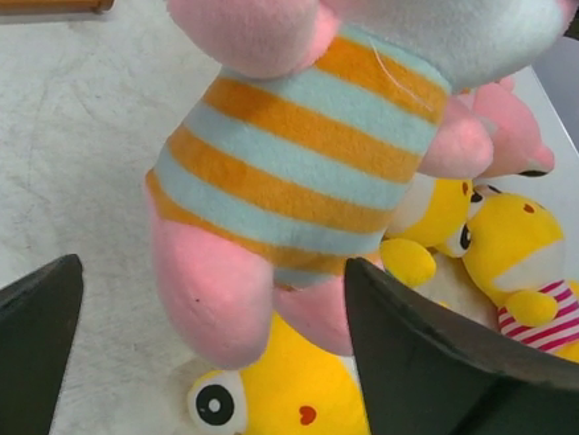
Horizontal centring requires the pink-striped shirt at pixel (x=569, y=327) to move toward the left.
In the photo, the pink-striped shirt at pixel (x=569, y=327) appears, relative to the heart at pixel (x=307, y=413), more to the right.
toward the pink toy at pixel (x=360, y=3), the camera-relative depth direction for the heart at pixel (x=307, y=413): closer
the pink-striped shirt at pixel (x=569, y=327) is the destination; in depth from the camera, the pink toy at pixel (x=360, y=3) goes farther
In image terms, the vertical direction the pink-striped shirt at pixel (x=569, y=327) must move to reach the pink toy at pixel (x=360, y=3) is up.
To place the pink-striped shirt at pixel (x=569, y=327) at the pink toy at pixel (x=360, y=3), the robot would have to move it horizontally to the left in the image.
